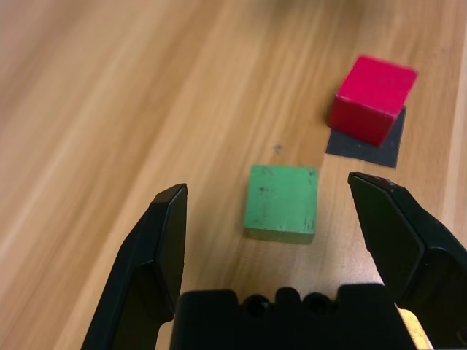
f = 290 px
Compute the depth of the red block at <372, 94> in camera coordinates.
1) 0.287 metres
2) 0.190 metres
2)
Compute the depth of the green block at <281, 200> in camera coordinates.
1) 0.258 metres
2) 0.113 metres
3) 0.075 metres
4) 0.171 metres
4)
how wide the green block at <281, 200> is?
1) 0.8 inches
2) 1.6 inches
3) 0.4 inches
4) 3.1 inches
2)
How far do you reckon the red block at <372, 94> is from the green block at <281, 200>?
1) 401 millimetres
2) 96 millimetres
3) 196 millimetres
2)
